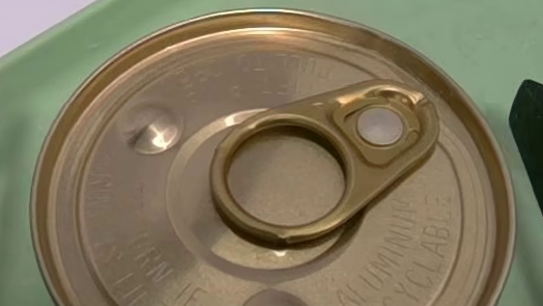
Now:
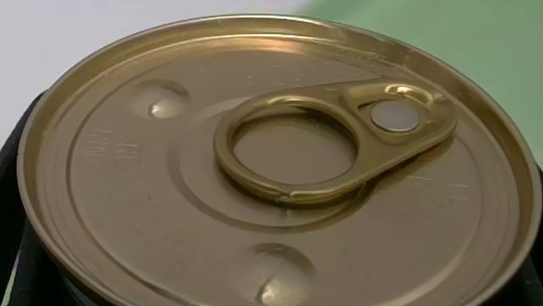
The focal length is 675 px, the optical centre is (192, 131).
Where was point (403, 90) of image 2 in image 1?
on the gripper
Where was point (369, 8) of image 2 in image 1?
out of view
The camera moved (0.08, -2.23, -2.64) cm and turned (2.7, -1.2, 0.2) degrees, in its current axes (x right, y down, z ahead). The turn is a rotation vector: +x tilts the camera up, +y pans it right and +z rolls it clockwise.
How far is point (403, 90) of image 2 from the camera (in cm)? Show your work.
Match in image 1: it moves with the camera, so can't triangulate
Depth ~ 9.8 cm
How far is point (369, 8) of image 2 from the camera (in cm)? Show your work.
Match in image 1: out of view, so can't triangulate
Depth ~ 21.9 cm
